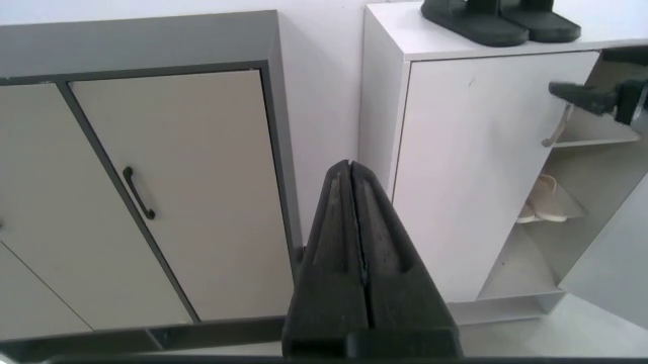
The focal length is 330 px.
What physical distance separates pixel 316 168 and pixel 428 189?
0.279 metres

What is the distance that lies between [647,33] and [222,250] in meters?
0.606

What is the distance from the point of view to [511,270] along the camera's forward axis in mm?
697

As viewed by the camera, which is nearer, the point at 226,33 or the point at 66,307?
the point at 226,33

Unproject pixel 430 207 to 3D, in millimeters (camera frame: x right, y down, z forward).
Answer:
(156, 29, 477)

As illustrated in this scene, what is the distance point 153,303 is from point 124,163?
300 mm

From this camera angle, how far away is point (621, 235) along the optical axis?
53.4cm

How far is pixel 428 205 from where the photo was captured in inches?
18.65

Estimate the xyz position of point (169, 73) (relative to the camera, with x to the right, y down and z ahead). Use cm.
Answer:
(-16.1, -12.0, 34.5)

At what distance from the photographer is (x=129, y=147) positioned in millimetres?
394

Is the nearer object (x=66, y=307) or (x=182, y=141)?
(x=182, y=141)

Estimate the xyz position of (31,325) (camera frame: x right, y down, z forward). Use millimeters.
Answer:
(-537, 253, 604)

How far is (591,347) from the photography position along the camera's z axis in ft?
2.251

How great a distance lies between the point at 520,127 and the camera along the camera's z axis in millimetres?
426

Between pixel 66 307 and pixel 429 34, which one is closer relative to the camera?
pixel 429 34

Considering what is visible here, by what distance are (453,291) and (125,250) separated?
57.1 centimetres

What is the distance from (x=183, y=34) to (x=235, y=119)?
0.135m

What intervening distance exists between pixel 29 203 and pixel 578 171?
879 millimetres

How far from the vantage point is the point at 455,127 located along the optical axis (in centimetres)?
41.7

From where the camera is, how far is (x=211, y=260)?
1.721 feet

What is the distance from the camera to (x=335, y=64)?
1.792ft
